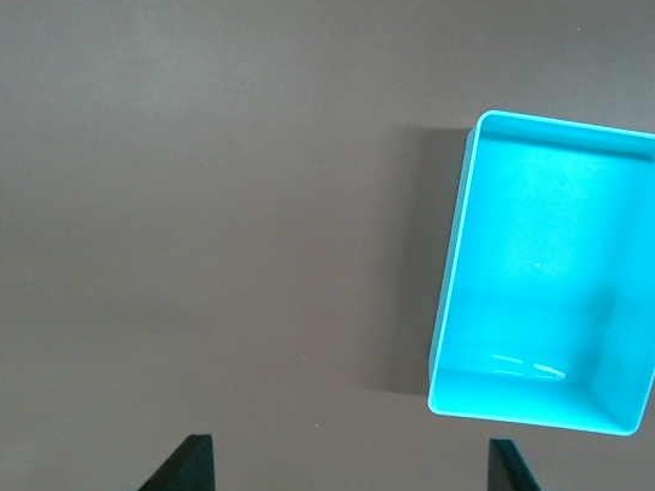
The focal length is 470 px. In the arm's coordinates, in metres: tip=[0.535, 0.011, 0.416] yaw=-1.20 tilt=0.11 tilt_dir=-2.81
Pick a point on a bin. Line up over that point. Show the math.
Bin: at (448, 290)
Where the gripper would land: (375, 251)
Gap right in the image ≈ 0.078 m
Gap up in the image ≈ -0.028 m
Image right, in the arm's axes = (cos(yaw), sin(yaw)) = (cos(-1.20), sin(-1.20)) = (0.362, -0.932)
Image up, in the arm's axes = (-sin(yaw), cos(yaw)) = (0.932, 0.362)
Move = gap right × image right + gap up × image up = 0.078 × (0.362, -0.932) + (-0.028) × (0.932, 0.362) = (0.002, -0.083) m
Target = tip + move = (0.535, 0.011) + (0.002, -0.083) = (0.537, -0.072) m
Distance to move = √(0.002² + (-0.083)²) = 0.083 m
Lined up to begin with (within 0.02 m)? 0.083 ≥ 0.02, so no
